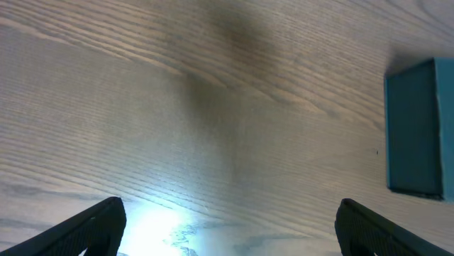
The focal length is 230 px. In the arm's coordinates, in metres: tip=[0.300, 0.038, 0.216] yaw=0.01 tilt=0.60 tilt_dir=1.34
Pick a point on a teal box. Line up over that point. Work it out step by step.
Teal box: pixel (418, 87)
Going straight down, the gripper lands at: (200, 173)
Offset right in the image: about 0.293 m
Offset up in the image: about 0.121 m
Image right, in the arm's axes = (cos(yaw), sin(yaw)) = (cos(0.01), sin(0.01)) = (1.000, 0.010)
Image up, in the arm's axes = (-sin(yaw), cos(yaw)) = (-0.010, 1.000)
Move = offset right * image right + offset up * image up = 0.293 * (1.000, 0.010) + 0.121 * (-0.010, 1.000) = (0.292, 0.124) m
Goal = tip + move = (0.300, 0.038) + (0.292, 0.124) = (0.592, 0.162) m
Distance to move = sqrt(0.292^2 + 0.124^2) = 0.317 m
Already lined up (within 0.02 m)? 0.317 >= 0.02, so no
